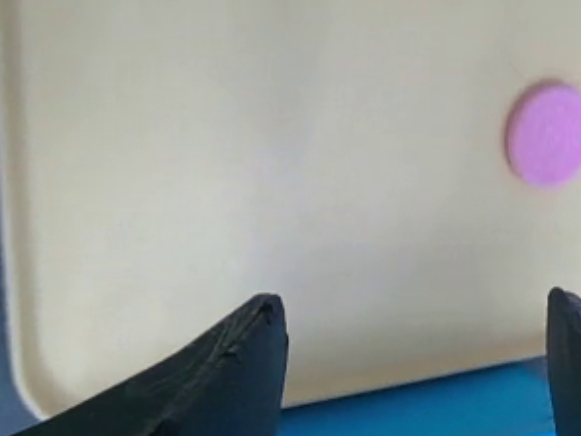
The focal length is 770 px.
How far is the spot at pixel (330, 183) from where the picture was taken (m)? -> 0.292 m.
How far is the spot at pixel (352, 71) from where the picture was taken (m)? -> 0.283 m.
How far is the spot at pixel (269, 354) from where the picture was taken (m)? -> 0.137 m.
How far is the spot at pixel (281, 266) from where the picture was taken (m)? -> 0.294 m.
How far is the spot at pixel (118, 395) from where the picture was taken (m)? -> 0.099 m.
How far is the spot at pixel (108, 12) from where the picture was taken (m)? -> 0.249 m.
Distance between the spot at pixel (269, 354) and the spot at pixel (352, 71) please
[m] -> 0.167 m.
